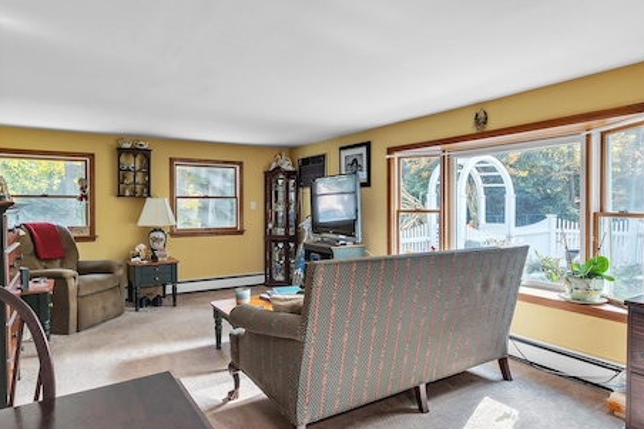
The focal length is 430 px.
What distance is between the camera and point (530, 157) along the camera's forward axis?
3605 millimetres

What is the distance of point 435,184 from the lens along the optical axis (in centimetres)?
445

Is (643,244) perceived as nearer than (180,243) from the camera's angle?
Yes

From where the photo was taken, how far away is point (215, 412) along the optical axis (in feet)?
8.50

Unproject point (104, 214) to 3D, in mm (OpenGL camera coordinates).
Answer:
(-2764, 1, -5435)

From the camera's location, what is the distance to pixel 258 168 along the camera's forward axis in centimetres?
659

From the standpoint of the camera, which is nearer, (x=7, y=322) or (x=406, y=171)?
(x=7, y=322)

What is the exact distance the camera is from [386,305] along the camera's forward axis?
7.47ft

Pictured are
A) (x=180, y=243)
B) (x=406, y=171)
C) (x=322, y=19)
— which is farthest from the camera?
(x=180, y=243)

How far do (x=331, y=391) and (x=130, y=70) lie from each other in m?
2.42

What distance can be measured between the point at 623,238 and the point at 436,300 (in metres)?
1.54

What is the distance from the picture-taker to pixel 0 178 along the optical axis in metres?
4.53

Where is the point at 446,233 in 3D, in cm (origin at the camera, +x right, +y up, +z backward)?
(125, -18, -427)

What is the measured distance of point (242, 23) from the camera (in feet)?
7.09

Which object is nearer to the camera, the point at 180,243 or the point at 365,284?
the point at 365,284

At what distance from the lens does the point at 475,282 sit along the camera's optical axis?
265 centimetres

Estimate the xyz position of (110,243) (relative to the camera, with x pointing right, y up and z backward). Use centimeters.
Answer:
(-272, -37, -550)

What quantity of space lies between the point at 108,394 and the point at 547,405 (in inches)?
104

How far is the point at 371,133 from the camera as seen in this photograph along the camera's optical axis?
16.9 feet

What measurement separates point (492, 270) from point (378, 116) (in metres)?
2.22

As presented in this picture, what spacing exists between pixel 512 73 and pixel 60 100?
365 cm

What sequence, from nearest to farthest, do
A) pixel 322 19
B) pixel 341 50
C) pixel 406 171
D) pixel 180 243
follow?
pixel 322 19, pixel 341 50, pixel 406 171, pixel 180 243

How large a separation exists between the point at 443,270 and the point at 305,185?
4066mm
